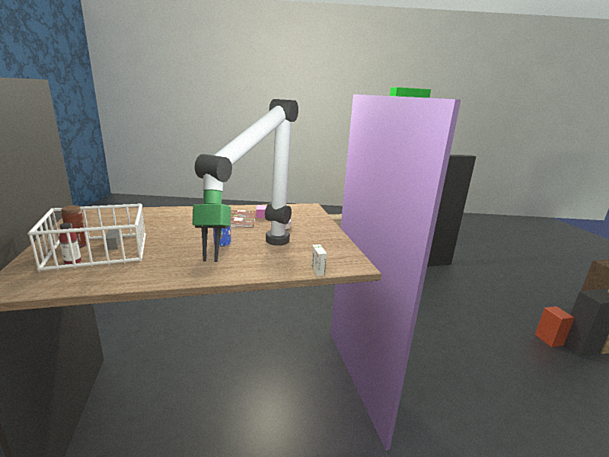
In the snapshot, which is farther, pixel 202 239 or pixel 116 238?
pixel 116 238

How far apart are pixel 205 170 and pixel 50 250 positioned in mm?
683

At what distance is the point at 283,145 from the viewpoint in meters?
1.276

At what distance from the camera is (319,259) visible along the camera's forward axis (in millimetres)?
1153

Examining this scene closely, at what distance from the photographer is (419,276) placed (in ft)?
4.124

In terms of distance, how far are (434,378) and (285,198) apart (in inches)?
56.84

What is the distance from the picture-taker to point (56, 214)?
149.5 centimetres

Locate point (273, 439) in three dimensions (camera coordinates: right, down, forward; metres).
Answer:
(-0.143, 0.975, 1.603)

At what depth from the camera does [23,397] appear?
3.936ft

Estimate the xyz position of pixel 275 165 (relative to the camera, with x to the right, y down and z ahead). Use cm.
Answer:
(-10.8, -23.7, 130.4)

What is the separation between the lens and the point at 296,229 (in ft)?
5.125

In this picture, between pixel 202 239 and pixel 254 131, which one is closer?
pixel 202 239

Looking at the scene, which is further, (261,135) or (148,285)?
(261,135)

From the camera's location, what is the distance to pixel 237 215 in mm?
1655

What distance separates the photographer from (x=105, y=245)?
114.7cm

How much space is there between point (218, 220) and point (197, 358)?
1371 millimetres

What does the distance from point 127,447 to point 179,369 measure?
47.6cm
